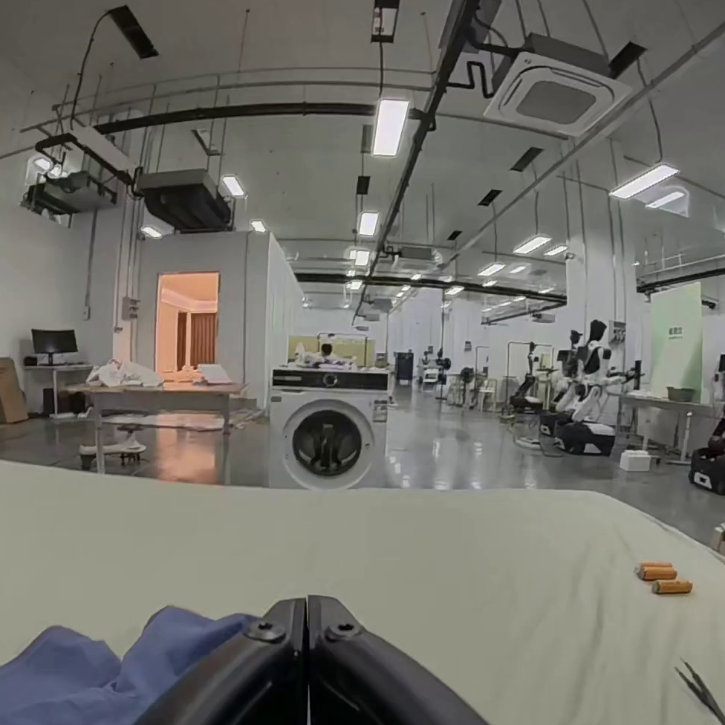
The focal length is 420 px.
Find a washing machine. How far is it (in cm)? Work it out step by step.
Location: (328, 415)
Edge pixels: (270, 427), (386, 430)
Size in the image = √((386 − 270)² + (430 − 427)²) = 116 px
Real size ≈ 57.8 cm
Distance = focal length × real size ÷ size in the image = 420 × 57.8 ÷ 116 = 209.3 cm
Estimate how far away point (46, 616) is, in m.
0.42
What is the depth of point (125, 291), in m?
6.46
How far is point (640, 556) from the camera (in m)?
0.61
